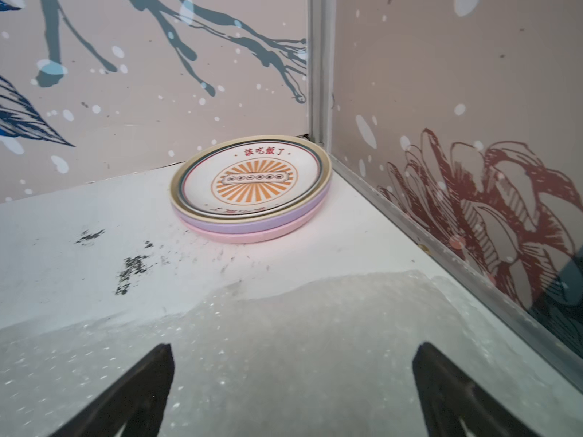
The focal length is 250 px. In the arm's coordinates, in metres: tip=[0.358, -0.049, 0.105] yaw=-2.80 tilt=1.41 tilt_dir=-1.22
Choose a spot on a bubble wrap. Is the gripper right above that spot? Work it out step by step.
Bubble wrap: pixel (286, 333)
Where the gripper would land: (303, 435)
Error right in the picture ≈ -0.011 m
Error up in the picture ≈ 0.060 m
Picture right, in the arm's axes = (cos(yaw), sin(yaw)) = (cos(-2.80), sin(-2.80)) = (-0.942, -0.335)
Picture up, in the arm's axes = (-sin(yaw), cos(yaw)) = (0.335, -0.942)
Move = error right × picture right + error up × picture up = -0.011 × (-0.942, -0.335) + 0.060 × (0.335, -0.942) = (0.030, -0.053) m
Target = tip + move = (0.358, -0.049) + (0.030, -0.053) = (0.388, -0.102) m
Distance to move = √(0.030² + (-0.053)²) = 0.061 m
Lined up (within 0.02 m)? 0.061 ≥ 0.02, so no
